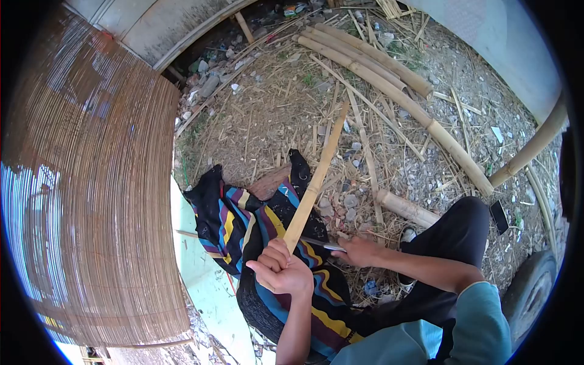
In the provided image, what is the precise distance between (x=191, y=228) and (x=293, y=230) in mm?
1021

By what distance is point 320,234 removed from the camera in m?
0.766

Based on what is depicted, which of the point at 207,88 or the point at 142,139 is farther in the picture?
the point at 207,88

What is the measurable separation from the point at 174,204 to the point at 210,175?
0.410 metres

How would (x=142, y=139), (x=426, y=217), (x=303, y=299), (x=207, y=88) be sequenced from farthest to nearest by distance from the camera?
(x=207, y=88) → (x=142, y=139) → (x=426, y=217) → (x=303, y=299)

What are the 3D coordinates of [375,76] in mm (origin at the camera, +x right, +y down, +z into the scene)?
(488, -550, 854)

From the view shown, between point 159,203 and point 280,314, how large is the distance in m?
1.145

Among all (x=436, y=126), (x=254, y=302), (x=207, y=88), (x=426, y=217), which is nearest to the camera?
(x=254, y=302)

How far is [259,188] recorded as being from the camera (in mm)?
937

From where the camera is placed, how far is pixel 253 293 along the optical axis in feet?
1.074

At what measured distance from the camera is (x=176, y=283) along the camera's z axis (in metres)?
0.957

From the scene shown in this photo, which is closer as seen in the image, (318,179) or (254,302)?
(254,302)

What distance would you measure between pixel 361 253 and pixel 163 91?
5.726 feet

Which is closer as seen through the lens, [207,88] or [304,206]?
[304,206]

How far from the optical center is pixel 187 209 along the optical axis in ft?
3.768

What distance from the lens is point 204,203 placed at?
1010 millimetres

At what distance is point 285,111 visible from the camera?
42.11 inches

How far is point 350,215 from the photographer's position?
781mm

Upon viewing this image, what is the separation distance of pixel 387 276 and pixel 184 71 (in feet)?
9.225

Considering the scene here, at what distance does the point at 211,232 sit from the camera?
98.0 cm

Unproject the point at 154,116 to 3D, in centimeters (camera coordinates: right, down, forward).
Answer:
(-102.7, -45.0, 110.5)

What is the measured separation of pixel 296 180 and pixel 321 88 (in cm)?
60.3

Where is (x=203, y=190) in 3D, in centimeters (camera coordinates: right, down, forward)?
(-51.4, 9.3, 104.6)
